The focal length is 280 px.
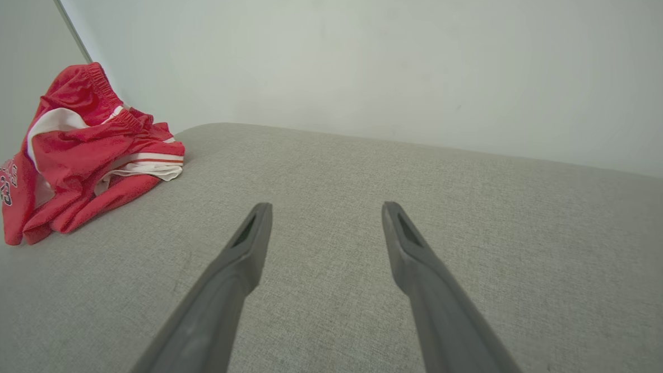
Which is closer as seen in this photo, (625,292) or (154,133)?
(625,292)

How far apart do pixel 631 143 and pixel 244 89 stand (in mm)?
750

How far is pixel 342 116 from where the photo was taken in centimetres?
59.5

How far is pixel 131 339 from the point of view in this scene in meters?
0.205

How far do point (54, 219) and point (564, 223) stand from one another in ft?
1.756

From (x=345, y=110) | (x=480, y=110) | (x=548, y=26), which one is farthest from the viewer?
(x=345, y=110)

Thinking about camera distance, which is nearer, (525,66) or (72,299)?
(72,299)

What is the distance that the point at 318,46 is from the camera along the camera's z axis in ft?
1.724

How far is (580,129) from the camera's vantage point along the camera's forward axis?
41.7 cm

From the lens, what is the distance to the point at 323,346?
18.1 cm

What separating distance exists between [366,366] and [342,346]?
18mm

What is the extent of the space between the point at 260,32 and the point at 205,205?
428mm

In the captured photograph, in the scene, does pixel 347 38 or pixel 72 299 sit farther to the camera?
pixel 347 38

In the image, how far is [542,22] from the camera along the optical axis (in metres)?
0.365

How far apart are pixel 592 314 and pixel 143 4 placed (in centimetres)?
96.3

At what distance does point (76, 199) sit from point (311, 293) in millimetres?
312

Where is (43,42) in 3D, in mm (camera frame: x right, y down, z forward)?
(-800, -400, 710)

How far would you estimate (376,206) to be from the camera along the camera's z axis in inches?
10.73

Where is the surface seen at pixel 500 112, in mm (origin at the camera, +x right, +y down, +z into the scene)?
(287, -125, 457)

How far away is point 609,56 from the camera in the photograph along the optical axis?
35.3cm

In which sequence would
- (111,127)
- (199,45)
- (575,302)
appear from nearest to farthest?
1. (575,302)
2. (111,127)
3. (199,45)

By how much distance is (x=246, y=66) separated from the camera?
0.627 meters

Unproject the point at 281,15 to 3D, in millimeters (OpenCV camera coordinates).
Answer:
(-99, -332, 522)
